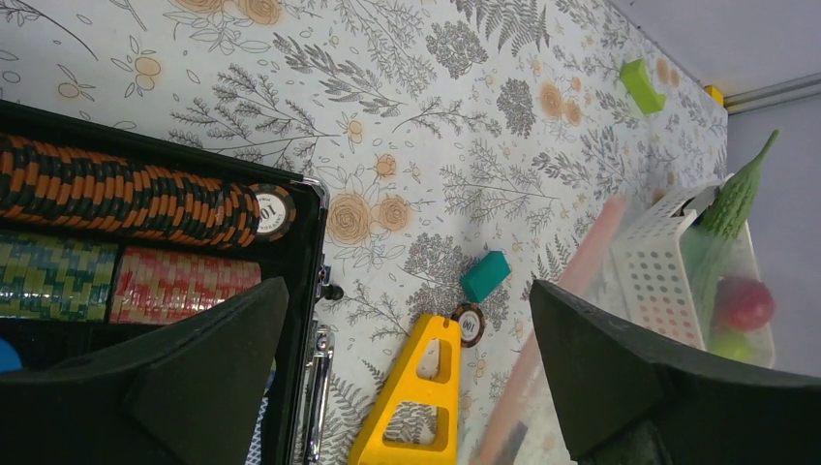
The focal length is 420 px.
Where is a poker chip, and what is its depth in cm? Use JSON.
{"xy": [469, 317], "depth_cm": 37.9}
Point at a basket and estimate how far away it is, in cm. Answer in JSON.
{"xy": [648, 261], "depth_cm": 48.1}
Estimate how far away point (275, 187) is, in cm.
25.6
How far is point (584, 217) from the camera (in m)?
0.492
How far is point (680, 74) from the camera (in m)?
0.660
